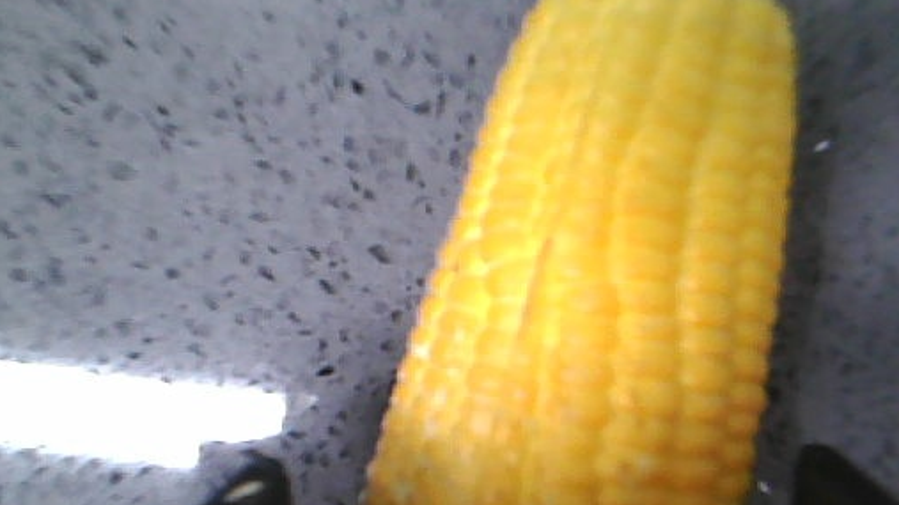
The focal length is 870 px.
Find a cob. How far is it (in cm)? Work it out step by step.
Location: (603, 387)
Endpoints: (416, 327), (764, 395)
Size in pixels = sqrt((764 - 416)**2 + (395 - 327)**2) = 355 px
Physical size ~ 4.4 cm
Depth = focal length * physical size / size in pixels = 870 * 4.4 / 355 = 10.8 cm
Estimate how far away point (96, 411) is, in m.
0.137
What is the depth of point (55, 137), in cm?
13.7
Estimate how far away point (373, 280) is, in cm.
14.1
